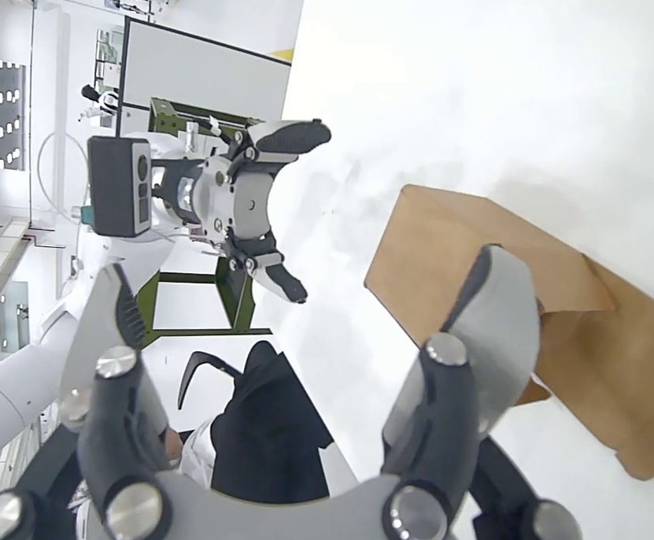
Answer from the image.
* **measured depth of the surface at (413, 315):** 24.1 cm.
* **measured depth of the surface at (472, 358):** 8.3 cm.
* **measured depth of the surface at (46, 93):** 464.8 cm.
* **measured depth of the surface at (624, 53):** 20.7 cm.
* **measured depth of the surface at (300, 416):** 70.2 cm.
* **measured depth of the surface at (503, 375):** 7.9 cm.
